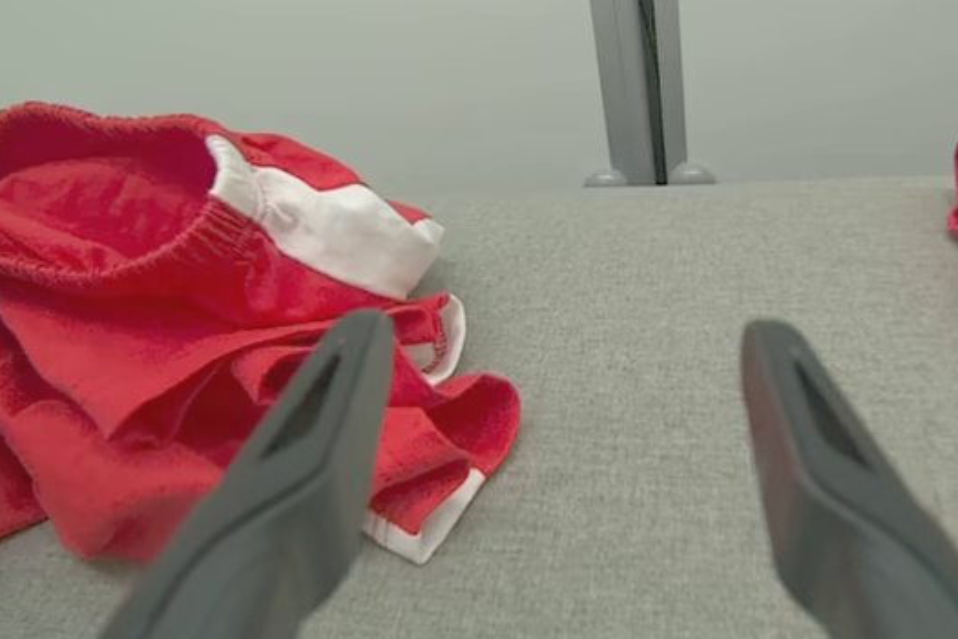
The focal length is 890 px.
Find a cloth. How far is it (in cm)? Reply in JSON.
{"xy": [48, 355], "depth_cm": 23.3}
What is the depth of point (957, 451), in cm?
24.4
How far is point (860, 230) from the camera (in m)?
0.37
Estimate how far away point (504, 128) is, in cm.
73.7
